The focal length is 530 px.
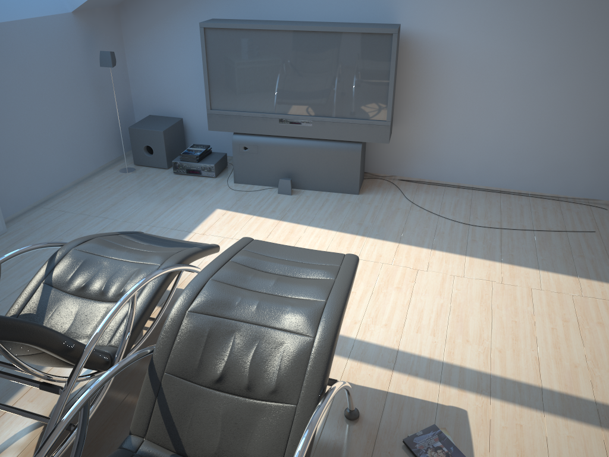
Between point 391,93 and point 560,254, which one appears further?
point 391,93

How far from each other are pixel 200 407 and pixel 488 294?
2.18 m

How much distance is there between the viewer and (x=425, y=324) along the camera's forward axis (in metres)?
3.18

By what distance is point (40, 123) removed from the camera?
4544 millimetres

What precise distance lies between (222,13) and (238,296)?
362 cm

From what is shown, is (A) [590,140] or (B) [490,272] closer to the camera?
(B) [490,272]

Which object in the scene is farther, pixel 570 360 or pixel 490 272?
pixel 490 272

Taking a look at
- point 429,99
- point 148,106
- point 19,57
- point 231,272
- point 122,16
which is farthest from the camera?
point 148,106

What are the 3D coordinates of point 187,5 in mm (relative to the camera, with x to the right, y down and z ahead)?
(-1119, -2139, 5051)

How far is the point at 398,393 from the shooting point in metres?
2.69

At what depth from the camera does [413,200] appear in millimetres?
4748

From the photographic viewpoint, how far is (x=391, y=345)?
3.01 m

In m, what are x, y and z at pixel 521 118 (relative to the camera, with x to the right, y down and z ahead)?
(1.89, -0.96, 4.58)

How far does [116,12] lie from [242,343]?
14.5ft

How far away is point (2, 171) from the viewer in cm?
423

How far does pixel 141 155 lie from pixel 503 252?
362 cm

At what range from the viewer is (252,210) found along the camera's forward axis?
457 centimetres

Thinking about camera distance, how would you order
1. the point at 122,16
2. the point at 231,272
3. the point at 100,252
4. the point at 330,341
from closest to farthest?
1. the point at 330,341
2. the point at 231,272
3. the point at 100,252
4. the point at 122,16

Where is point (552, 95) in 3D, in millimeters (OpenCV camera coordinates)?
(2081, -1114, 4421)

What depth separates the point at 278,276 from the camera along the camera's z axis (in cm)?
240

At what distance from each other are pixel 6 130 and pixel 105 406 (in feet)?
8.89

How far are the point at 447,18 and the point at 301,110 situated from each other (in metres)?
1.44

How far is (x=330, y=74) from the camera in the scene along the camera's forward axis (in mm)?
4471
